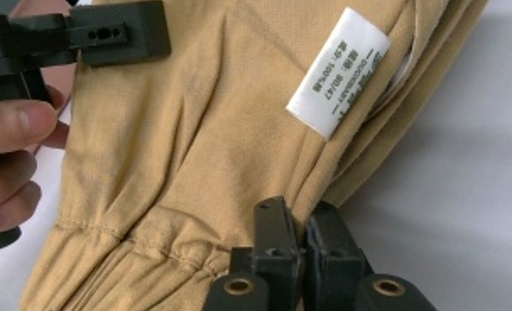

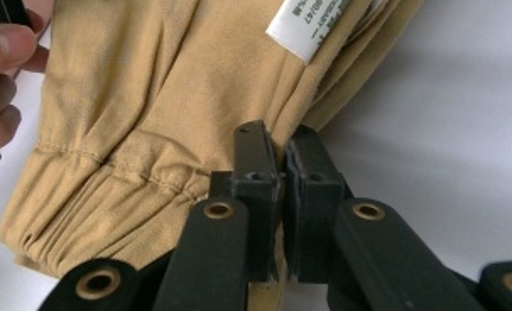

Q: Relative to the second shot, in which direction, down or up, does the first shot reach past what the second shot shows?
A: up
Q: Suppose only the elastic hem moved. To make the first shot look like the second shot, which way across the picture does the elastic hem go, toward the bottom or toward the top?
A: toward the top
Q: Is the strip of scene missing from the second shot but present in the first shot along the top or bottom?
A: top
